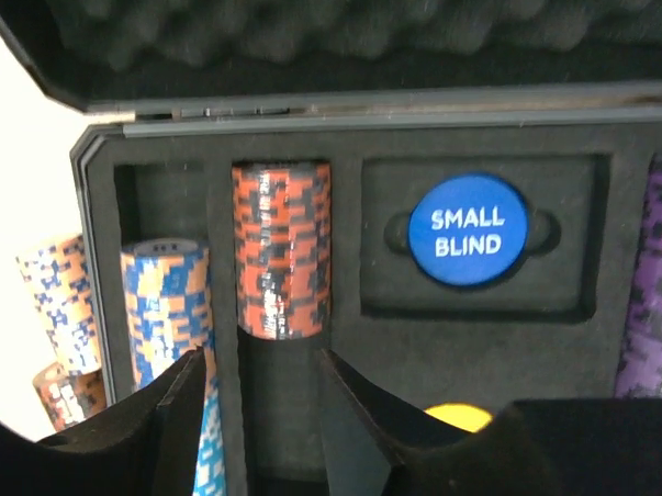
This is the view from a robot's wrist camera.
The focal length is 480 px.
**Question:** Let me check the distance from the case at (422, 76) to the blue disc at (467, 226). I need it in centimeters. Return JSON.
**Answer:** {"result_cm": 6.8}

**Question:** open gripper how much for the blue disc? I need it in centimeters. Return JSON.
**Answer:** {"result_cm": 4.9}

**Question:** Which object has the greater depth, the blue disc or the case? Return JSON.
**Answer:** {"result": "blue disc"}

